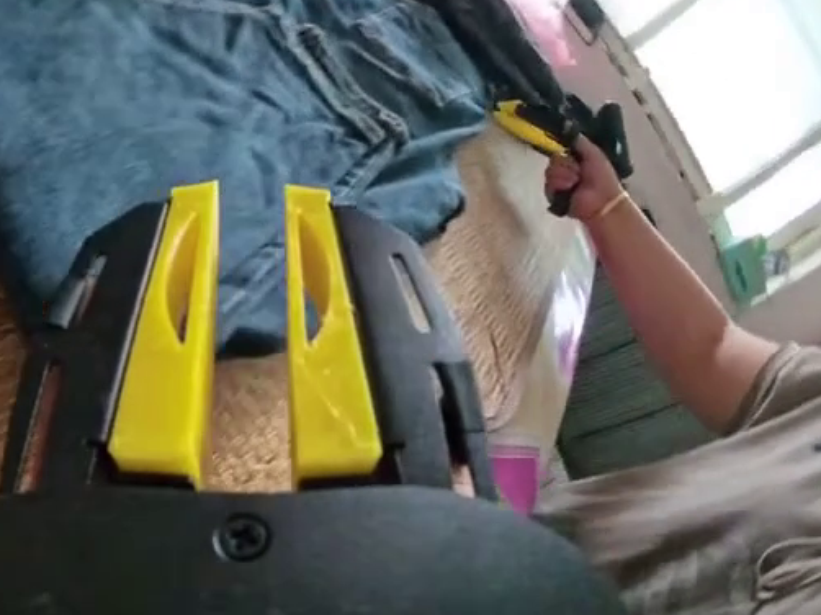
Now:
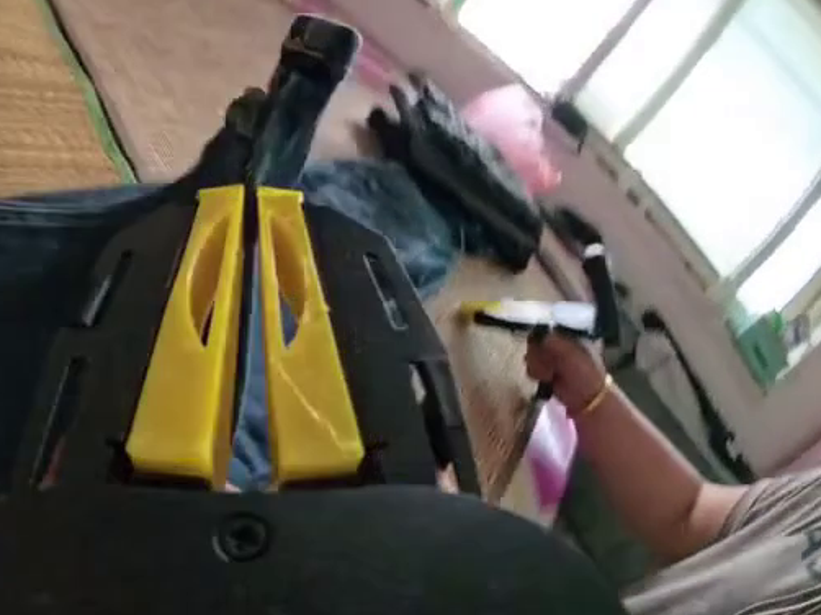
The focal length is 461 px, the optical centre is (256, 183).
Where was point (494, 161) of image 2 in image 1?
[523, 26]
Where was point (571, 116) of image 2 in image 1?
[588, 8]
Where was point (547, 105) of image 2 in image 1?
out of view
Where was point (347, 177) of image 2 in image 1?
[391, 9]
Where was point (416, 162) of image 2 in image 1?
[451, 12]
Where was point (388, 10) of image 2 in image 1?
out of view
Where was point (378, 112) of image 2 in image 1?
out of view
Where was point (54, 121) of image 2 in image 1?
out of view
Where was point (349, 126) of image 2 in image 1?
out of view
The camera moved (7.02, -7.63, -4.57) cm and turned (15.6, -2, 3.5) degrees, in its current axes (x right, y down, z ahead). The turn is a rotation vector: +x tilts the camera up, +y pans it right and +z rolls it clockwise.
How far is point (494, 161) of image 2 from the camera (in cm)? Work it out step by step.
Match in image 1: (523, 26)
Lens distortion: too large to triangulate
Depth ≈ 100.6 cm
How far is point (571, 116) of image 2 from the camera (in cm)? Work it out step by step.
Match in image 1: (588, 8)
Lens distortion: too large to triangulate
Depth ≈ 164.1 cm
